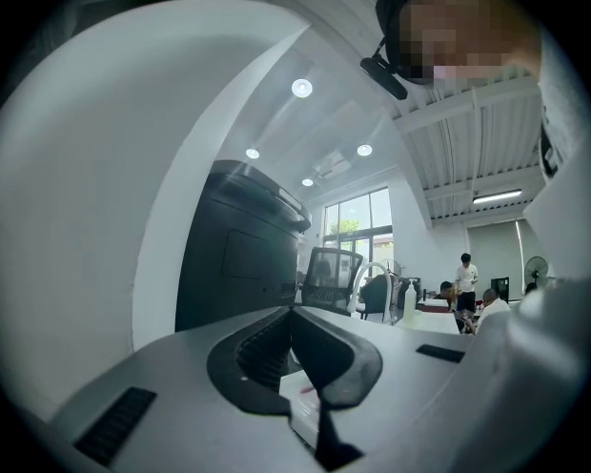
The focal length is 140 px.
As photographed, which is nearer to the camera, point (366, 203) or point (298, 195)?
point (366, 203)

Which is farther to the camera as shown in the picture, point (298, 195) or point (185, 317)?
point (298, 195)

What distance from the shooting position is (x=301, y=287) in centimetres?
118.2

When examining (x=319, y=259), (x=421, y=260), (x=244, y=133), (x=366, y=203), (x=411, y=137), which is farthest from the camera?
(x=366, y=203)

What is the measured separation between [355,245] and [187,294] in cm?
639.3

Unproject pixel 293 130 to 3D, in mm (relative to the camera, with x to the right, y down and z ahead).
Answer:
(-75, -3574, 4181)

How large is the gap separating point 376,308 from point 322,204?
6753mm

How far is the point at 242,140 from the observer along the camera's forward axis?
4.71 m

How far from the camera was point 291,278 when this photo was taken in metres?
0.58

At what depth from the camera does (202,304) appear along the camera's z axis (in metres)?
0.29

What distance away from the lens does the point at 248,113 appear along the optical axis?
375.7cm

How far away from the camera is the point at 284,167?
5.81 m

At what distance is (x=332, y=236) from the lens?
7.03 metres

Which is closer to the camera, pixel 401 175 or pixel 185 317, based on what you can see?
pixel 185 317

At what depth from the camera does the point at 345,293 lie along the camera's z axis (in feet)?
3.97

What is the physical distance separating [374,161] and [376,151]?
0.51 m

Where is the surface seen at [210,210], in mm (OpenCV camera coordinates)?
(-211, -65, 322)

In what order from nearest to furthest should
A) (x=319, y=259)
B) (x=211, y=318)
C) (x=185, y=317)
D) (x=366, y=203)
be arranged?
(x=185, y=317), (x=211, y=318), (x=319, y=259), (x=366, y=203)

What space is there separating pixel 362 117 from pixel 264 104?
2975 mm

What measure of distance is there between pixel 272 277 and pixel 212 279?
20.4 centimetres

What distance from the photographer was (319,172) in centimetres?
584.0

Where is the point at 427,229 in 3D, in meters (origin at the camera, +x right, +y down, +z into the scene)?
(4.190, -0.224, 3.636)

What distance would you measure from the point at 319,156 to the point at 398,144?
4.17 metres
